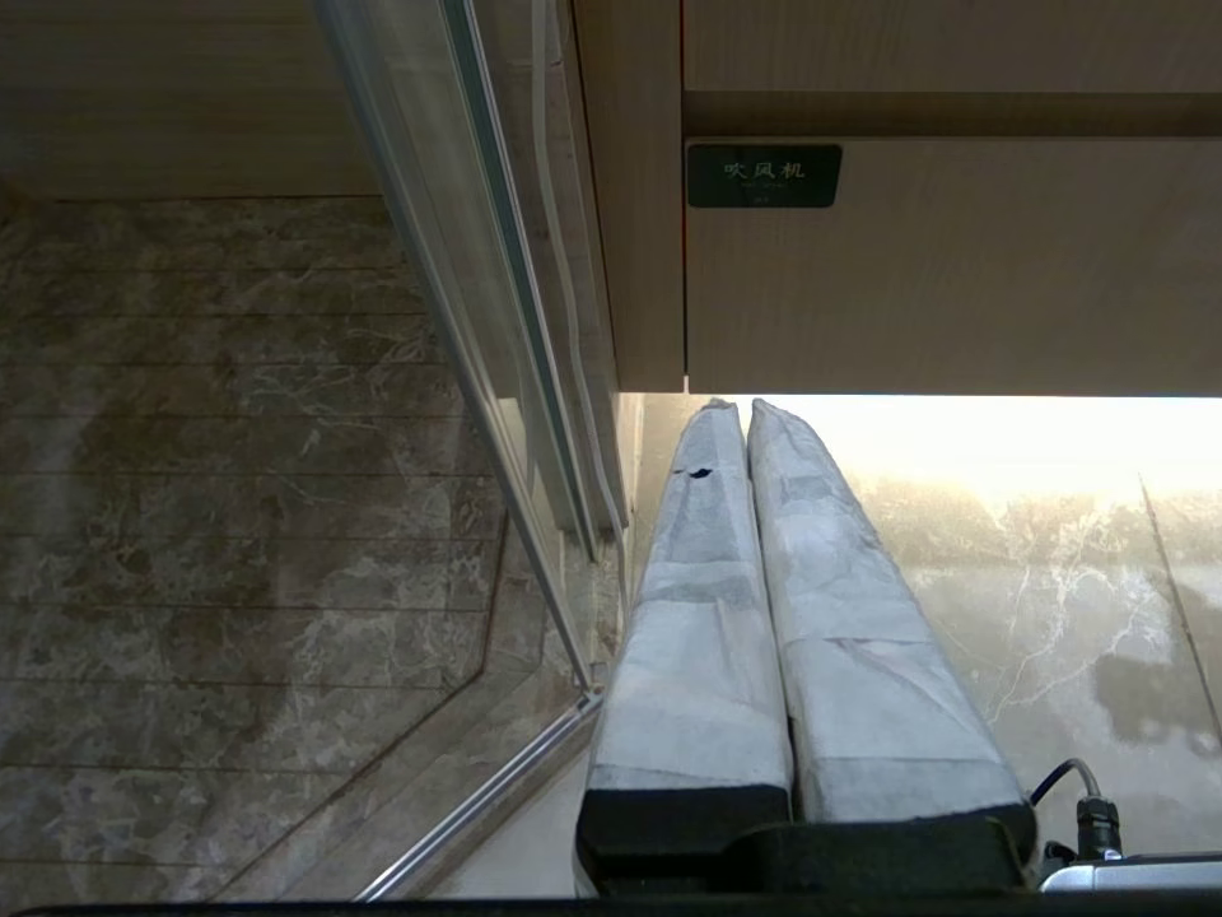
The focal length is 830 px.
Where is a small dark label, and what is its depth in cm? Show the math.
Pixel: (740, 173)
Endpoints: (686, 175), (838, 175)
Apparent span = 838 - 686 = 152 px
Real span ≈ 9.3 cm
Distance from the camera = focal length · real span / apparent span = 830 · 9.3 / 152 = 50.8 cm
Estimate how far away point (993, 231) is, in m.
0.550
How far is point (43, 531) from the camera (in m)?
0.820
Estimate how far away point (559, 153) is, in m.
0.450
